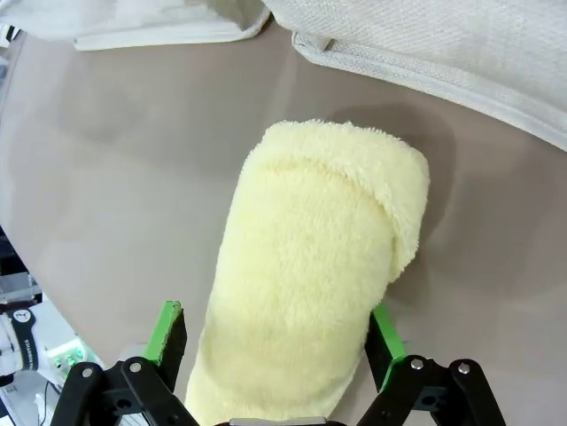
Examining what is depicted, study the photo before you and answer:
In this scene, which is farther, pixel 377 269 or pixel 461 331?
pixel 461 331

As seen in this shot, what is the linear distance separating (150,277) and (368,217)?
0.651ft

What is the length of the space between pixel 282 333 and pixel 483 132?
13.5cm

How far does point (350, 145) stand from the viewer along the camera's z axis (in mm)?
102

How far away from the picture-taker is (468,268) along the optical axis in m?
0.145

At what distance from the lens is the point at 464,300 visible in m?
0.147

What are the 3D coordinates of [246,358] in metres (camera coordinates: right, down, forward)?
(-0.015, 0.055, 0.120)

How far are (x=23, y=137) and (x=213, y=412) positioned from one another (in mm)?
488

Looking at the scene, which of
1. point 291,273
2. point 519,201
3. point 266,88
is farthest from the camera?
point 266,88

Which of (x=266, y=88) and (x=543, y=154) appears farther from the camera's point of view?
(x=266, y=88)

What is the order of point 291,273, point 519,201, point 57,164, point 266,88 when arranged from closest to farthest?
point 291,273 → point 519,201 → point 266,88 → point 57,164

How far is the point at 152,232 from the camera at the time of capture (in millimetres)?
237

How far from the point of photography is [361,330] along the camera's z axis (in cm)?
12.1

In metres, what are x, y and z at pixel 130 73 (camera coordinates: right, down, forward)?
(-0.136, -0.129, 0.241)

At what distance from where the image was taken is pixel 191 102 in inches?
8.37

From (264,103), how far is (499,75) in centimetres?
13.3

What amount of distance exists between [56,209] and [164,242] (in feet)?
0.652

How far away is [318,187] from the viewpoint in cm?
10.5

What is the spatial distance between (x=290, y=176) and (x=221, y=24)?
146mm

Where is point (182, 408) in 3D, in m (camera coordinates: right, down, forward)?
(-0.027, 0.050, 0.072)

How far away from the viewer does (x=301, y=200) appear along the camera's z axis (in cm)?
10.6

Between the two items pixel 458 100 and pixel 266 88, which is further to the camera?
pixel 266 88

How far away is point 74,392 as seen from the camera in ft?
0.236
